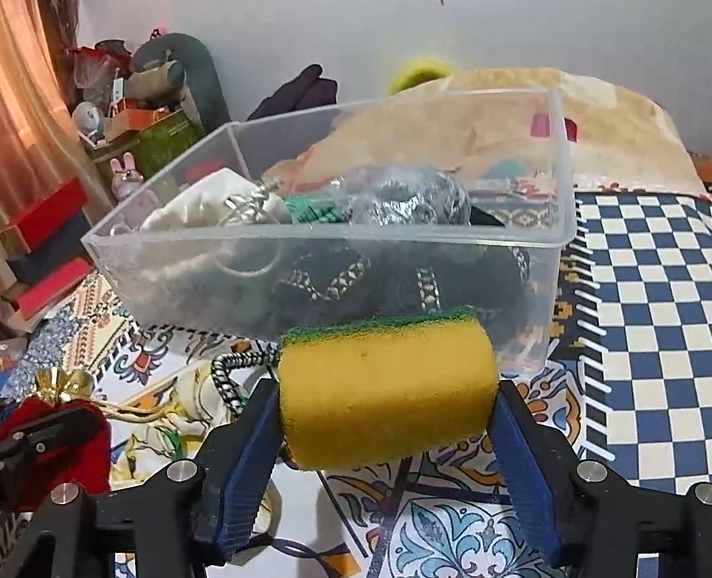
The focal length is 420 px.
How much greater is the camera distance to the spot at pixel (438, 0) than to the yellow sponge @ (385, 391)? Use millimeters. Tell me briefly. 1113 mm, approximately.
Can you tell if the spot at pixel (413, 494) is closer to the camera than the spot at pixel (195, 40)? Yes
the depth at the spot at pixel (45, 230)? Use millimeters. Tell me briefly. Maybe 935 mm.
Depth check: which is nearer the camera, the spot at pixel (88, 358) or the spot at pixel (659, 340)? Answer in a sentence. Pretty sure it's the spot at pixel (659, 340).
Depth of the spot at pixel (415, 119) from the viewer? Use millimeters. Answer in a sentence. I'd say 261 mm.
